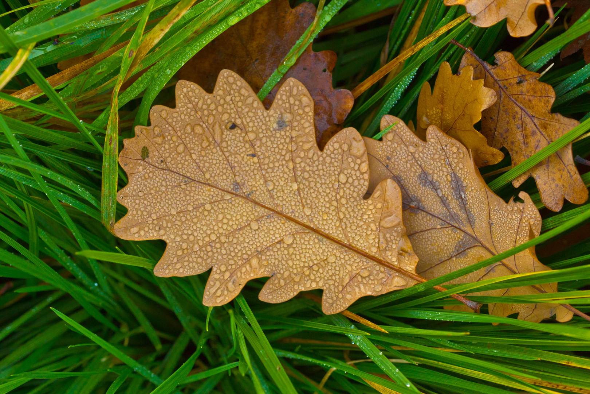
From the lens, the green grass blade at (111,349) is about 12.8 cm away.
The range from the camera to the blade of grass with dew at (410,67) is 13.2 cm.
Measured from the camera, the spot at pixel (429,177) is 13.0 cm away.
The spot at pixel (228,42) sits 14.3 cm from the camera.
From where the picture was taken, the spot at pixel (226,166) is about 12.7 cm away.
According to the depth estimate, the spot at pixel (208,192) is 12.7 cm from the camera.
